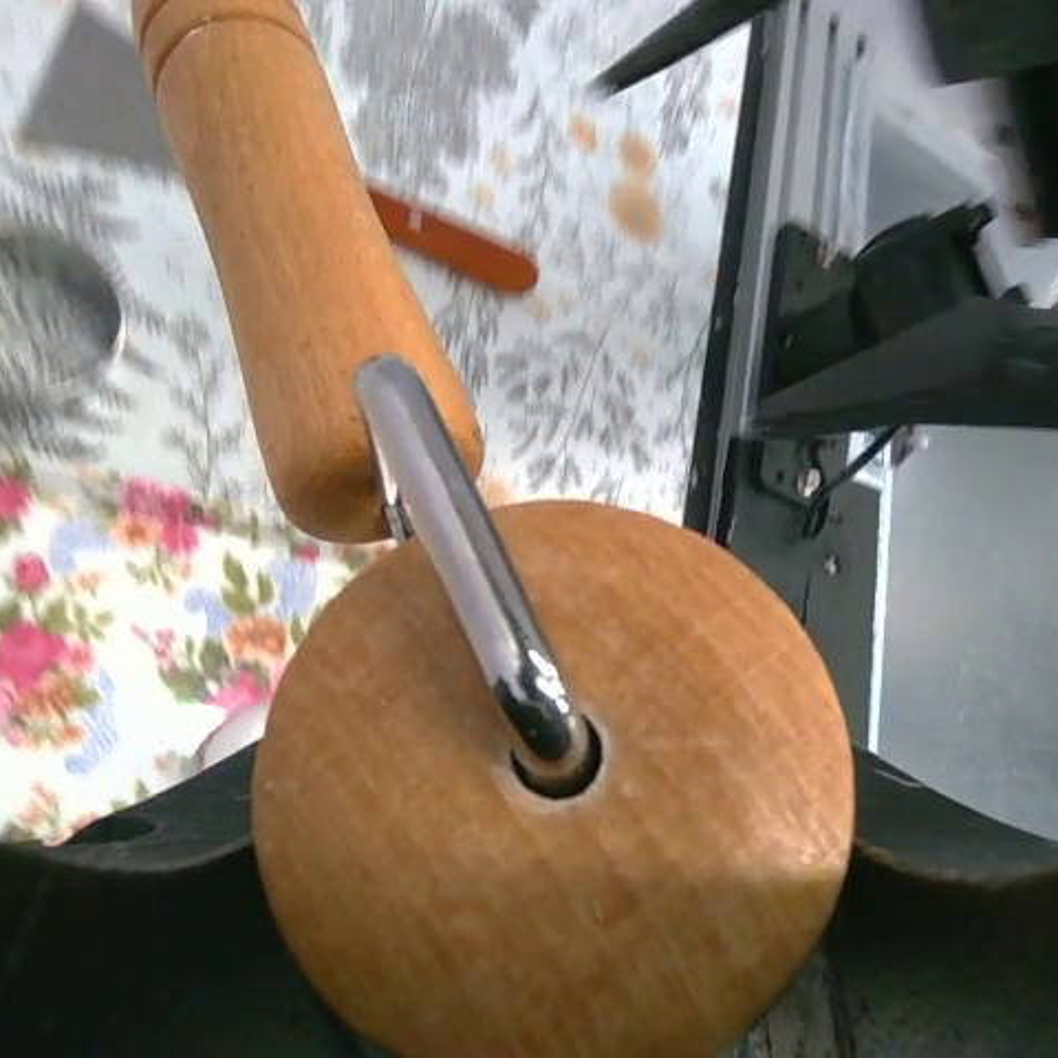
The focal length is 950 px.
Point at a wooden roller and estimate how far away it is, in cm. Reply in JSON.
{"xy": [325, 307], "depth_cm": 12.3}
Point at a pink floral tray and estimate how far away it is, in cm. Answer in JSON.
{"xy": [84, 607], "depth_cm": 36.8}
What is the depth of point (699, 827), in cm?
6.6
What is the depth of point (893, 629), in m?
0.604
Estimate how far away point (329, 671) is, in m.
0.073
